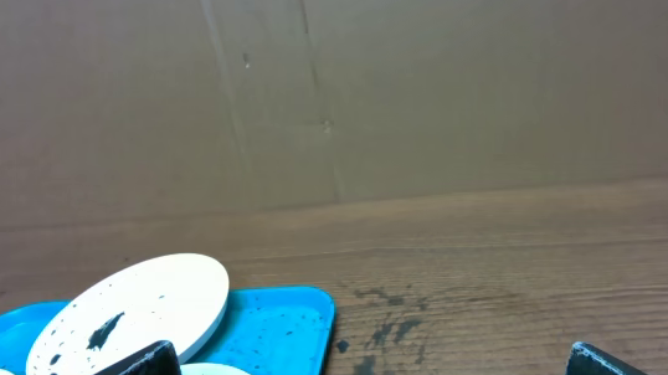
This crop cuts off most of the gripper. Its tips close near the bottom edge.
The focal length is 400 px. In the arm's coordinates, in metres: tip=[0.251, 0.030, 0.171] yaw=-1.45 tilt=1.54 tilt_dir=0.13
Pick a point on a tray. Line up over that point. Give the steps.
Tray: at (275, 335)
Where the gripper would land: below the picture
Offset right in the picture ≈ -0.118 m
Offset up in the picture ≈ 0.218 m
Picture right, in the arm's axes = (cos(yaw), sin(yaw)) = (cos(-1.45), sin(-1.45)) = (0.121, -0.993)
Picture up, in the arm's axes = (-sin(yaw), cos(yaw)) = (0.993, 0.121)
Move = offset right × picture right + offset up × picture up = -0.118 × (0.121, -0.993) + 0.218 × (0.993, 0.121) = (0.202, 0.144) m
Target = tip + move = (0.251, 0.030) + (0.202, 0.144) = (0.453, 0.174) m
Length of the move = √(0.202² + 0.144²) = 0.248 m
Already lined up (within 0.02 m)? 0.248 ≥ 0.02, so no
